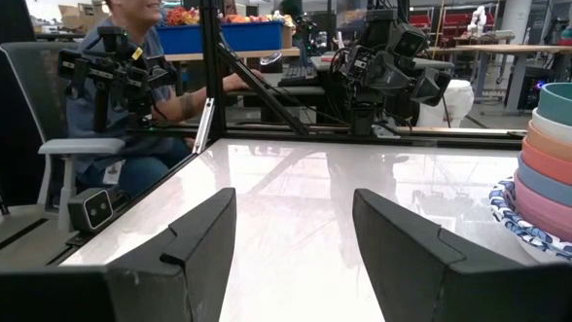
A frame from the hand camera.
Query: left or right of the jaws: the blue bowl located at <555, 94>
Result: Right.
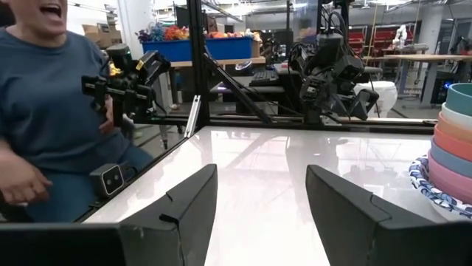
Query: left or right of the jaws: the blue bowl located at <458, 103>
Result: Right.
